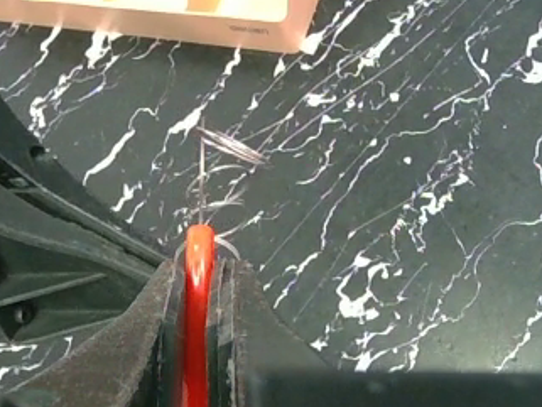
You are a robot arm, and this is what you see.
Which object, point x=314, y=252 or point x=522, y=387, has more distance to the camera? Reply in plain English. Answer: Looks like point x=314, y=252.
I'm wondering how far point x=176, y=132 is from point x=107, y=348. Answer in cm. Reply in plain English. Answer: Estimated: 41.9 cm.
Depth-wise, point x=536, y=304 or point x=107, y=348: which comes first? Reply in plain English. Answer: I'd say point x=107, y=348.
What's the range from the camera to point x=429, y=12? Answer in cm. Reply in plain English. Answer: Roughly 47.5 cm from the viewpoint.
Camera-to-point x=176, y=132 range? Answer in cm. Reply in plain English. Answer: 50.6 cm, roughly.
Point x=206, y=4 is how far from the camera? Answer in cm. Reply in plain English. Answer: It's about 51.4 cm away.
